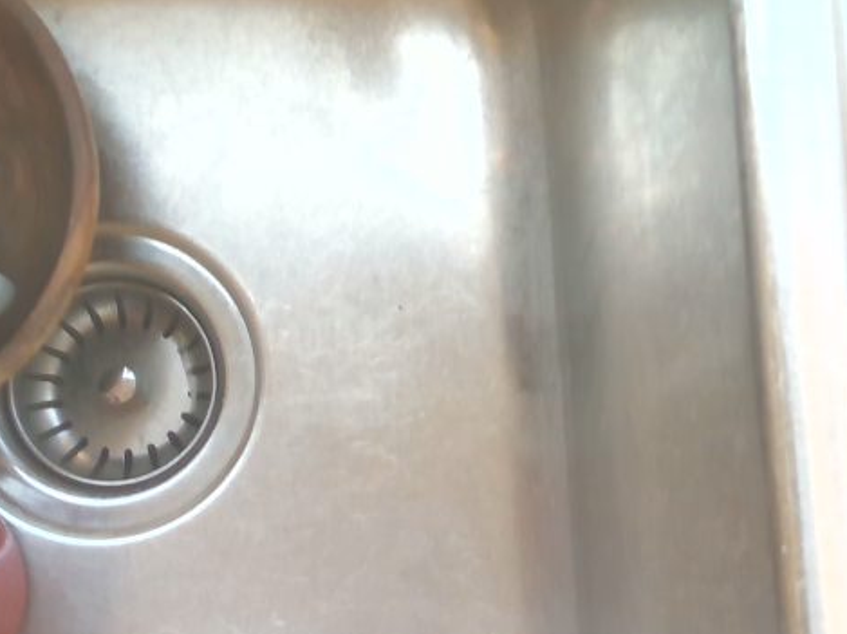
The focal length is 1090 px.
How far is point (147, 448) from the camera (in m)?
0.419
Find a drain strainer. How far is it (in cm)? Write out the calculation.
Position in the image: (114, 403)
Edges: (62, 472), (185, 307)
Apparent size = sqrt((185 - 62)^2 + (472 - 307)^2) = 206 px
Physical size: about 7.8 cm
Distance from the camera = focal length * physical size / apparent size = 1090 * 7.8 / 206 = 41.3 cm
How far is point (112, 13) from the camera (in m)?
0.427
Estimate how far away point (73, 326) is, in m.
0.419
